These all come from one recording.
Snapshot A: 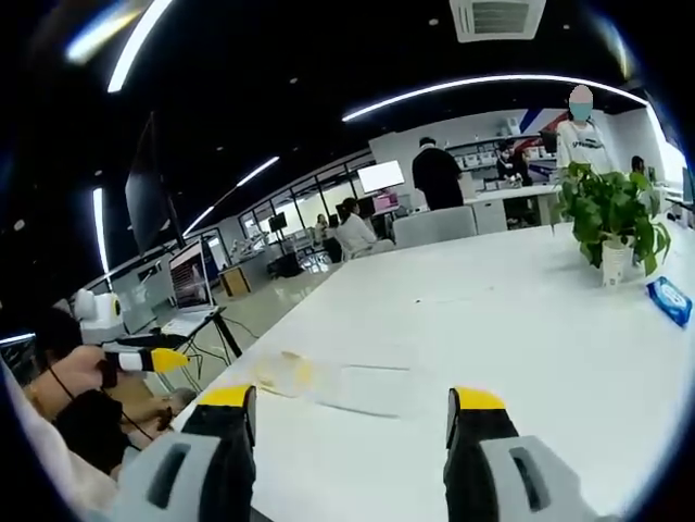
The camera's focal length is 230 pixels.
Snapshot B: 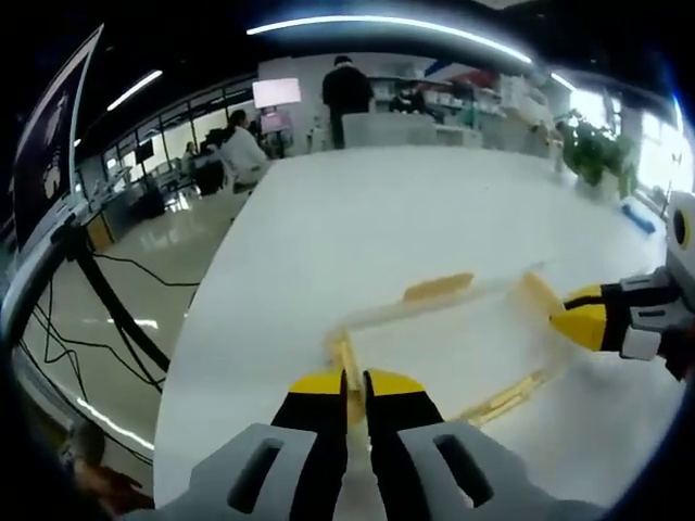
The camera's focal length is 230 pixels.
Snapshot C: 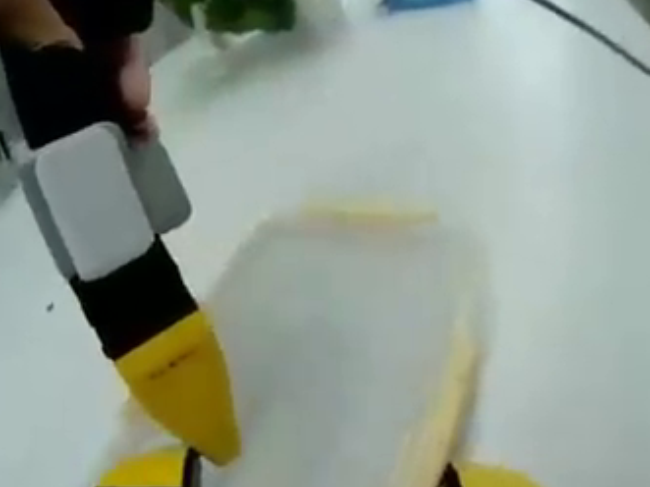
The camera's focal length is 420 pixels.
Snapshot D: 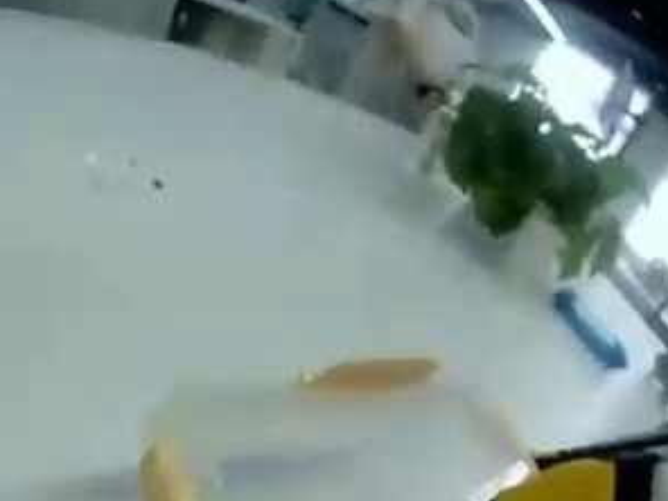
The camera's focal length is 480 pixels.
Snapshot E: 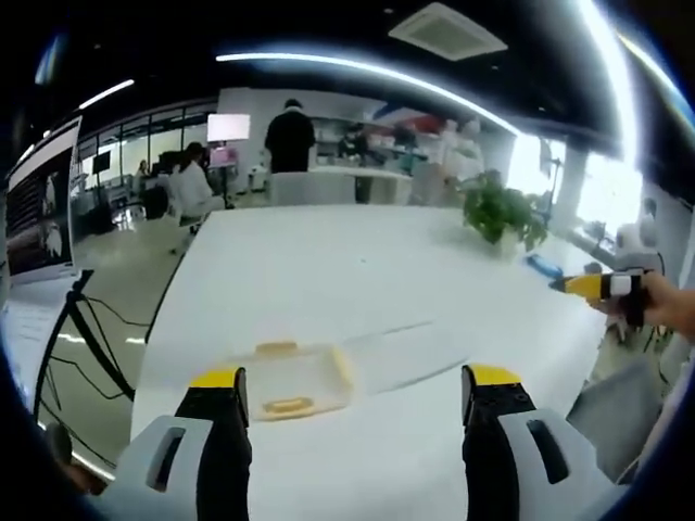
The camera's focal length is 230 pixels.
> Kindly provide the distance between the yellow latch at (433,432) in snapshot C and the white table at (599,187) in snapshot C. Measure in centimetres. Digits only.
19
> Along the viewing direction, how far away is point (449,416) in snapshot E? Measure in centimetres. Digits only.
24
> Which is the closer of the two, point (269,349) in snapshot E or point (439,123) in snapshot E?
point (269,349) in snapshot E
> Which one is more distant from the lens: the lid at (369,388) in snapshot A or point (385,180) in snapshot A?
point (385,180) in snapshot A
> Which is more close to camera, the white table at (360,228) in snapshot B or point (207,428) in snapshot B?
point (207,428) in snapshot B
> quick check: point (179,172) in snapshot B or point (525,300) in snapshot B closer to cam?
point (525,300) in snapshot B
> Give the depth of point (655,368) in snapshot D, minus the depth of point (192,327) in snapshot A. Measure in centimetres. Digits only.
34
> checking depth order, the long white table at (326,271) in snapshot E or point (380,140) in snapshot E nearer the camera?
long white table at (326,271) in snapshot E
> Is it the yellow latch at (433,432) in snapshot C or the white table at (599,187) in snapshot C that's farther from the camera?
white table
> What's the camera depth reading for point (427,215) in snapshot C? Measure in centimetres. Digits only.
27
